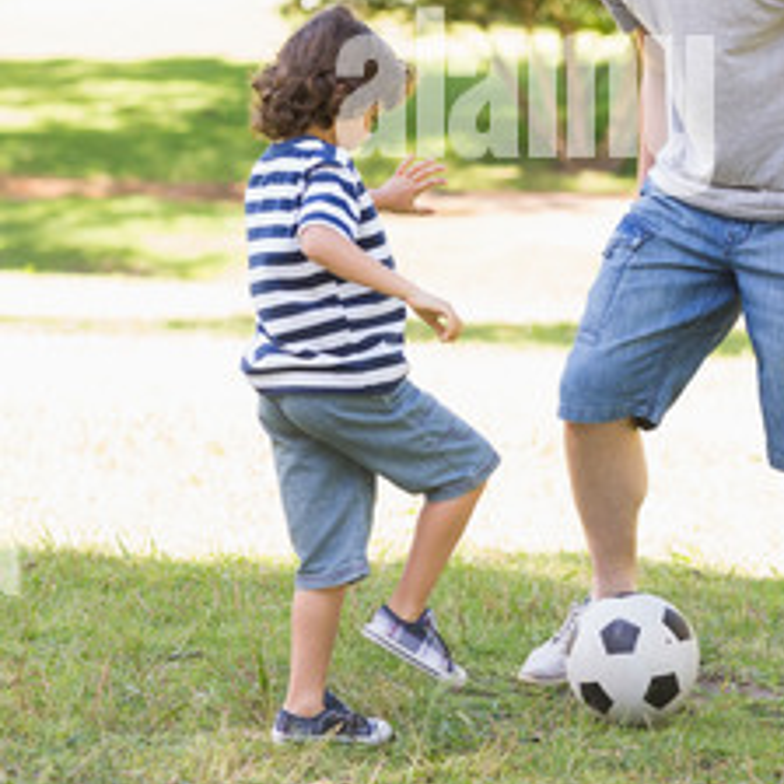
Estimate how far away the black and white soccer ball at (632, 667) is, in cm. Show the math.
Edges: (567, 659), (700, 659)
Real size ≈ 26.8 cm
Size in the image = 700 − 567 = 133 px
Focal length ≈ 4290 px
Depth = focal length × real size ÷ size in the image = 4290 × 26.8 ÷ 133 = 864.5 cm
